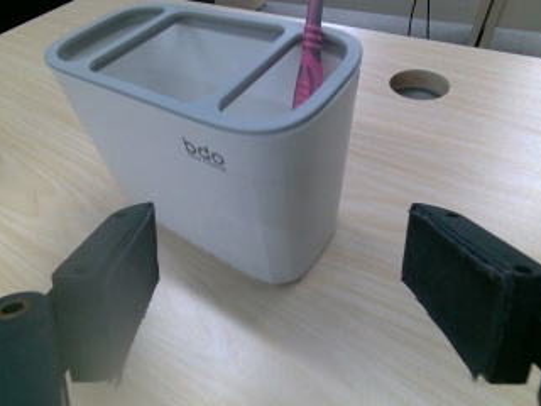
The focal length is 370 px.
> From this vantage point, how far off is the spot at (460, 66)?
34.9 centimetres.
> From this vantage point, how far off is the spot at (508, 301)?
7.0 centimetres.
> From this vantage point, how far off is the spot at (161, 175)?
18.2 centimetres.
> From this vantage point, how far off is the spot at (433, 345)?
18.4 centimetres.
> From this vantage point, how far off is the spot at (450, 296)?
8.5 centimetres.
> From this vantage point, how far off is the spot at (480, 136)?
28.3 centimetres.
